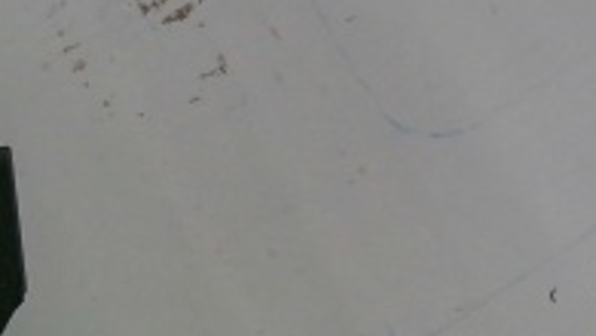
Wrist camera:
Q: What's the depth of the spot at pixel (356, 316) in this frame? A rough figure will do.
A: 306 mm
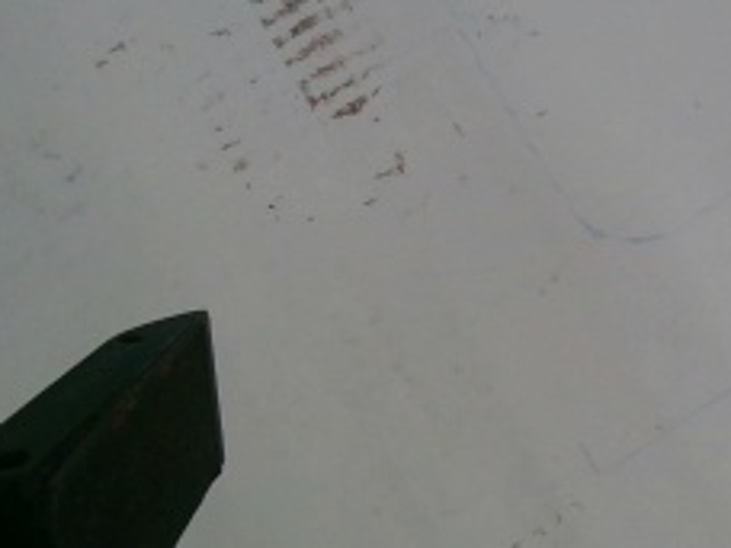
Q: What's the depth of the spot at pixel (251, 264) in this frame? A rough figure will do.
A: 299 mm
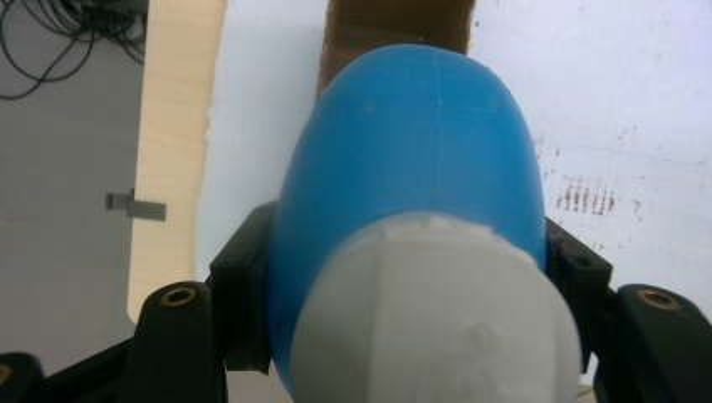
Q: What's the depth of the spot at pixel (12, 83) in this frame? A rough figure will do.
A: 1044 mm
